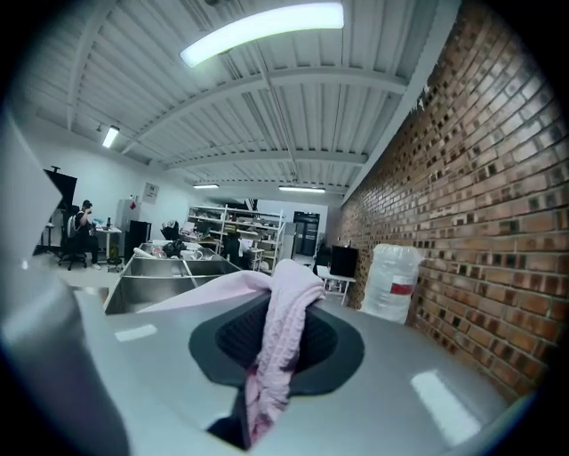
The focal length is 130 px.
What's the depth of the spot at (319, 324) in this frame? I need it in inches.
Roughly 2.6 inches.
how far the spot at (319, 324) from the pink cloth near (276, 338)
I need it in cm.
About 3.3 centimeters.
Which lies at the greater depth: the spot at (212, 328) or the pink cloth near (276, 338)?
That's the pink cloth near (276, 338).
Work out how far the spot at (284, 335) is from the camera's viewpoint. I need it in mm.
The spot at (284, 335) sits about 73 millimeters away.
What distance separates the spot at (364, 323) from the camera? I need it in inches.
About 2.2 inches from the camera.
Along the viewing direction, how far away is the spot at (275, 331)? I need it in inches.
About 3.0 inches.
